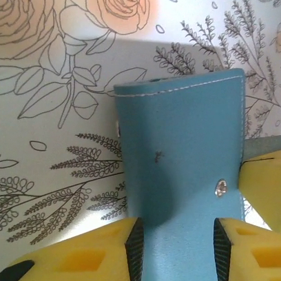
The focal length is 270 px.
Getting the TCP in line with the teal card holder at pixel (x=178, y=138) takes 0.000 meters to the left and 0.027 meters up.
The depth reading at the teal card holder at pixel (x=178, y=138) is 0.098 meters.
